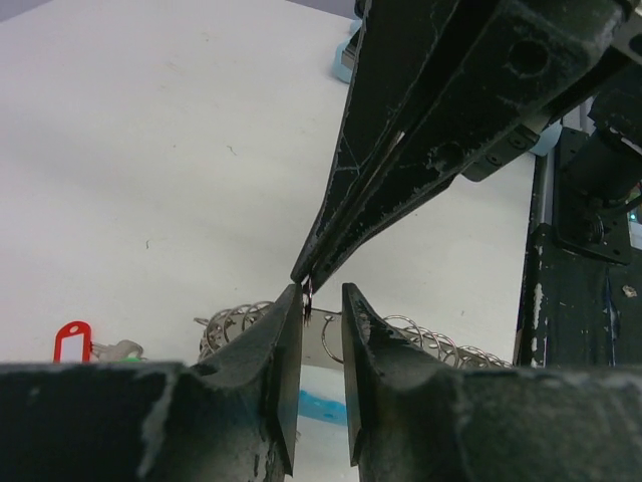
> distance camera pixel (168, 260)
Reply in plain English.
The z-distance from the camera to pixel (168, 260) is 31.9 cm.
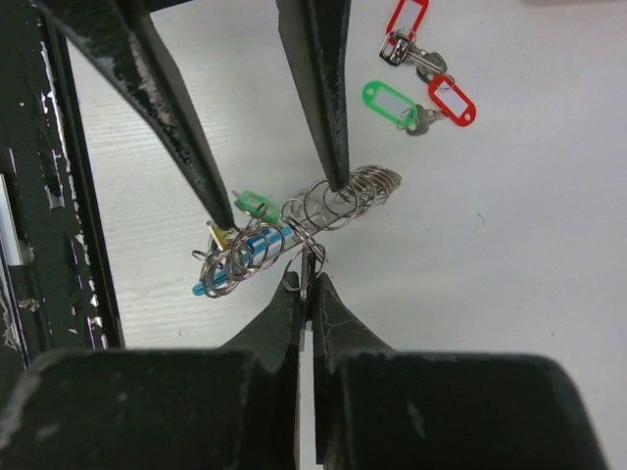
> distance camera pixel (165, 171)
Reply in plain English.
The z-distance from the camera to pixel (165, 171) is 29.6 cm.
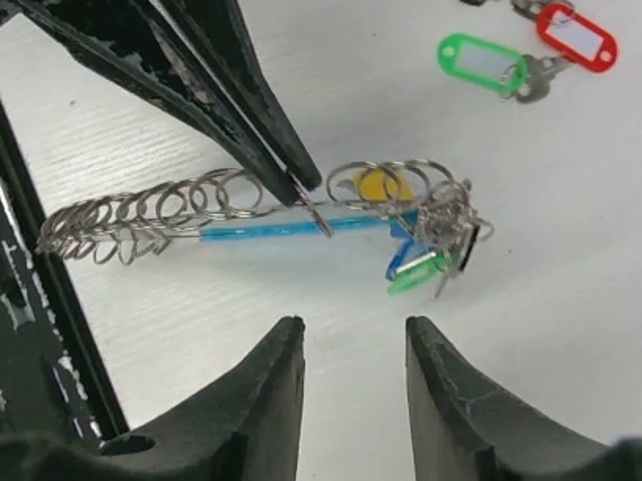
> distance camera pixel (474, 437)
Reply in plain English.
The z-distance from the camera to pixel (474, 437) is 7.5 cm.
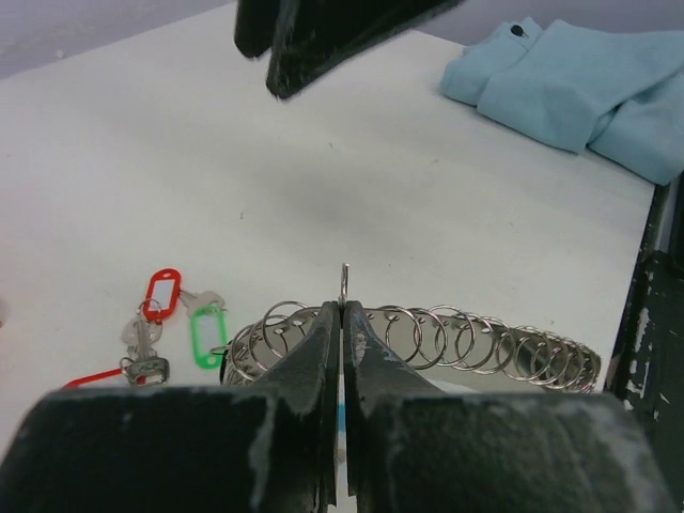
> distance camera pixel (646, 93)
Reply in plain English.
The z-distance from the camera to pixel (646, 93) is 46.9 cm.
